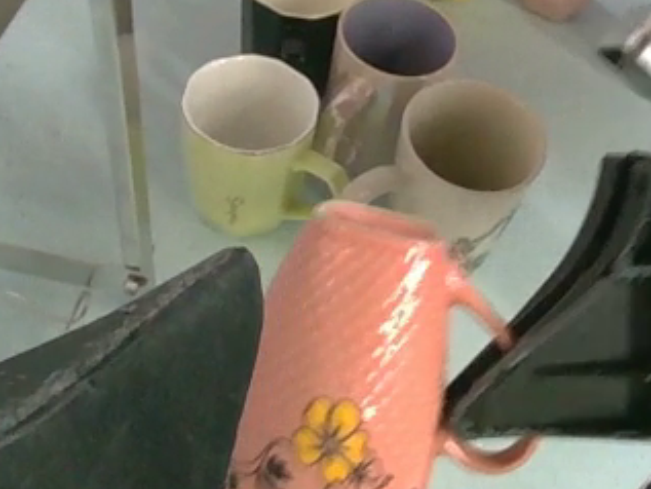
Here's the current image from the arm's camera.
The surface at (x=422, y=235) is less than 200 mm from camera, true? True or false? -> False.
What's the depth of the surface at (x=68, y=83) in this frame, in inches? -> 28 in.
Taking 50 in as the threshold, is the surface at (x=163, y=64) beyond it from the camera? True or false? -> False.
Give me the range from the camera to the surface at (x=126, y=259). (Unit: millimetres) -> 529 mm.
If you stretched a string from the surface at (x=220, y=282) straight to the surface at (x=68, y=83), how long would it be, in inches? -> 24 in.
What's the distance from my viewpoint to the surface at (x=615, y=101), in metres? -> 0.76 m.
